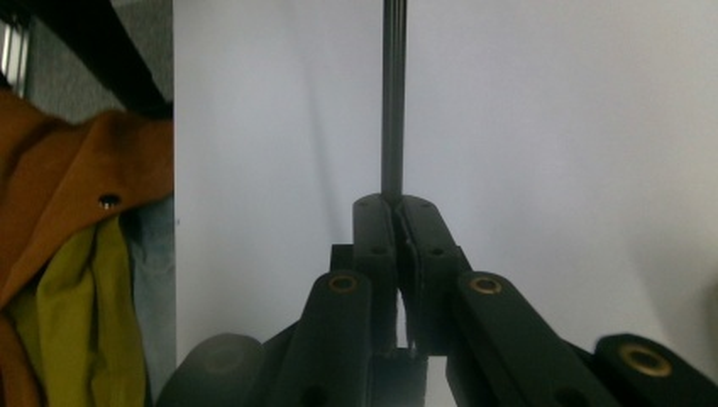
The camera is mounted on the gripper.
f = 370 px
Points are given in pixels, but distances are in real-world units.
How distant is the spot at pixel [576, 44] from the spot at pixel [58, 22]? 434 mm
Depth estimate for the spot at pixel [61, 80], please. 1075 mm
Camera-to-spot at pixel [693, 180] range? 207 mm
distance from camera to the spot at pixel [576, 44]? 238 mm
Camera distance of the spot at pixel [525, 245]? 205 mm
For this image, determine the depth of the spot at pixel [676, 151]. 212 mm
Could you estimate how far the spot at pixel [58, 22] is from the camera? 336 mm
